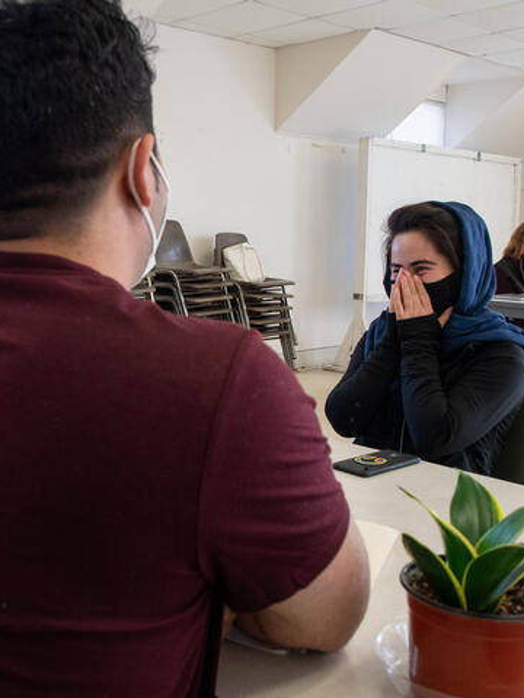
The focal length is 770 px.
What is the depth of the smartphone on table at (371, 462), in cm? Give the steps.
Endpoints: (333, 467), (420, 459)
True span ≈ 17.0 cm
Apparent span = sqrt((420 - 333)^2 + (467 - 459)^2) = 87 px
Depth = focal length * true span / apparent span = 770 * 17.0 / 87 = 150.5 cm
